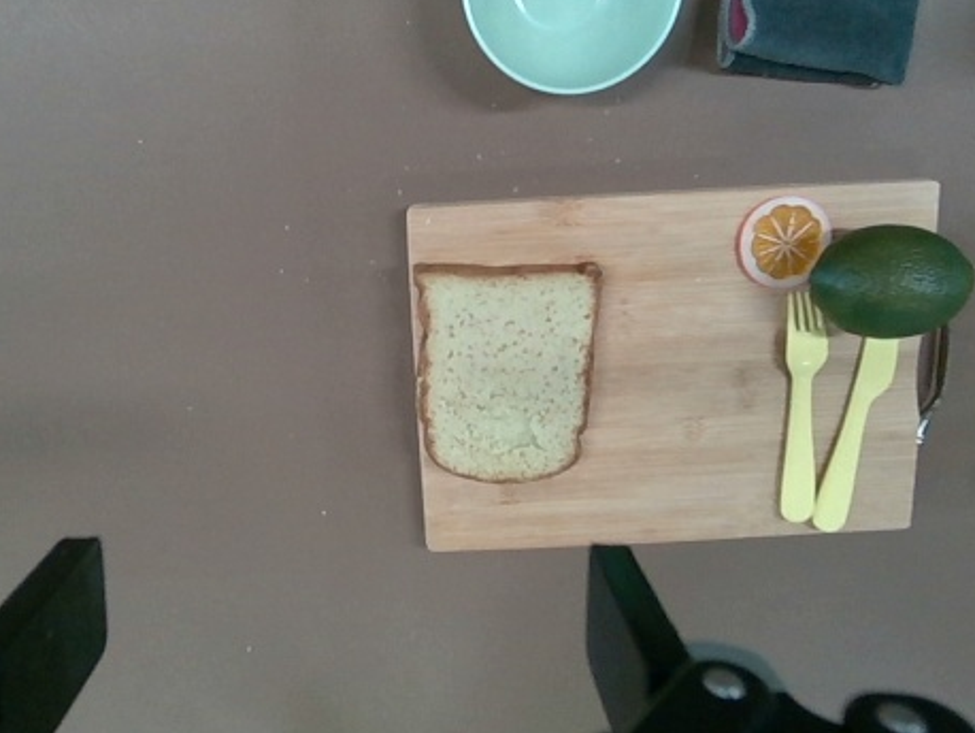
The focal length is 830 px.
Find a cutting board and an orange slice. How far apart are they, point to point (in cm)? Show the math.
Cutting board: at (680, 463), depth ≈ 54.7 cm
Orange slice: at (788, 229), depth ≈ 50.8 cm
Gap across the image ≈ 16.4 cm
Depth gap = 54.7 − 50.8 = 3.9 cm
Distance = √(gap across the image² + depth gap²) = √(16.4² + 3.9²) = 16.9 cm
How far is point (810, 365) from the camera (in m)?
0.52
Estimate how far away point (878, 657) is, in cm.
59.1
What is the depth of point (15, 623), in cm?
11.9
